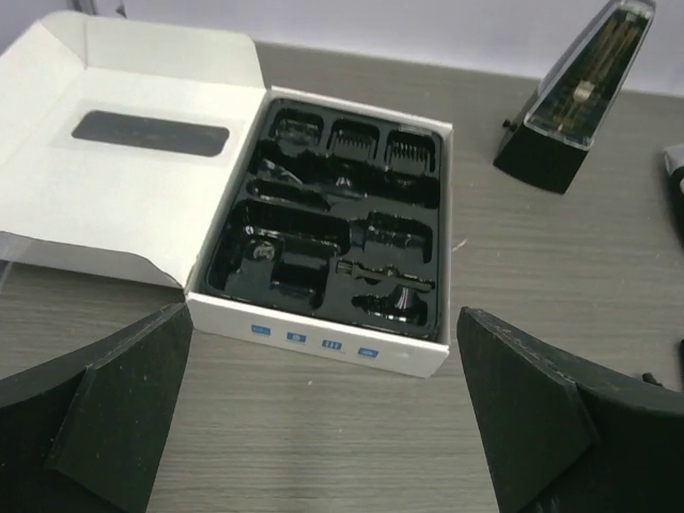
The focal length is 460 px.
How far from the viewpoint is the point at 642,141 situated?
64.9cm

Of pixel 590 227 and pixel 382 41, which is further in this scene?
pixel 382 41

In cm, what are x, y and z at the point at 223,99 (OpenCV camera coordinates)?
(-12.4, -16.3, 47.7)

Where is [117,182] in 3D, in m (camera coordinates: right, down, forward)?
(-0.200, -0.066, 0.403)

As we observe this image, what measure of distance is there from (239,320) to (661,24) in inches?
28.56

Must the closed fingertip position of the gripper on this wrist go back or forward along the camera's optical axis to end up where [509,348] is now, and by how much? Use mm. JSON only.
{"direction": "back", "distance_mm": 42}

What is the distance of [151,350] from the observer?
4.54 inches

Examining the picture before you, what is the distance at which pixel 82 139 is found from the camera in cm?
43.0

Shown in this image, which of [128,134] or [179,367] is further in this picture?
[128,134]

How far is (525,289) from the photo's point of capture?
0.472m

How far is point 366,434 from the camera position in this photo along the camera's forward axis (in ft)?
1.202

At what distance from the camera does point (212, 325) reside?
38.0 cm

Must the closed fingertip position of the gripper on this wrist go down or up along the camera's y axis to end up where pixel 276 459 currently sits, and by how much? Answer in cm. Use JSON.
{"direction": "down", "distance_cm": 13.4}

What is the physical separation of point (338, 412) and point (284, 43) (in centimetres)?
52.6

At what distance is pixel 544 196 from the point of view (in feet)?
1.823

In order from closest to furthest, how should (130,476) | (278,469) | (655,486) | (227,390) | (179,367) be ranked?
1. (655,486)
2. (130,476)
3. (179,367)
4. (278,469)
5. (227,390)

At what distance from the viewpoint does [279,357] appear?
39.2cm

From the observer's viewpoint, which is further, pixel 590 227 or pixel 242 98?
pixel 590 227

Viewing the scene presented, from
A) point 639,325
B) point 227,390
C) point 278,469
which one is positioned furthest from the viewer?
point 639,325

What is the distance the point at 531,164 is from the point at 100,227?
0.464 m

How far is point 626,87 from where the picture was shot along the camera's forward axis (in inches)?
28.96

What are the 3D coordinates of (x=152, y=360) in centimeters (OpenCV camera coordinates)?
(-4.8, 2.6, 11.5)

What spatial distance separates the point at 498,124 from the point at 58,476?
0.640m

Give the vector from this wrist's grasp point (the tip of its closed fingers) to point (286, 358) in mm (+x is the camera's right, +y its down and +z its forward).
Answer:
(-41, 68, 244)

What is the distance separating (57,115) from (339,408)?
1.281 feet

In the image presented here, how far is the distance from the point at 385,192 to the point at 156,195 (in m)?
0.215

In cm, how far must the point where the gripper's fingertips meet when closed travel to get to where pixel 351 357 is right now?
24.8
